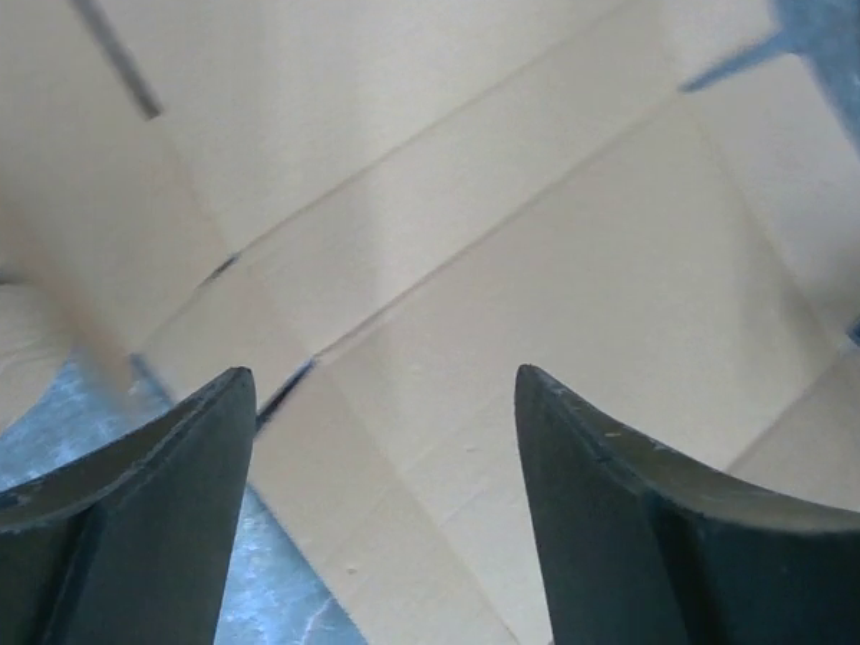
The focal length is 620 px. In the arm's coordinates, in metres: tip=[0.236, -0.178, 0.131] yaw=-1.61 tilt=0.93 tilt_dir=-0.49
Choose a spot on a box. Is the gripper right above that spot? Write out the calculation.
Box: pixel (428, 198)
Spot straight below the gripper: (232, 329)
Error right in the image ~ 0.091 m
Error up in the image ~ 0.056 m
Image right, in the arm's axes = (cos(yaw), sin(yaw)) = (cos(-1.61), sin(-1.61)) = (-0.039, -0.999)
Image up, in the arm's axes = (-sin(yaw), cos(yaw)) = (0.999, -0.039)
Move = error right * image right + error up * image up = 0.091 * (-0.039, -0.999) + 0.056 * (0.999, -0.039) = (0.052, -0.093) m
New position = tip + move = (0.236, -0.178) + (0.052, -0.093) = (0.288, -0.271) m
Distance to move = sqrt(0.052**2 + (-0.093)**2) = 0.107 m
Lined up (within 0.02 m)? 0.107 >= 0.02, so no
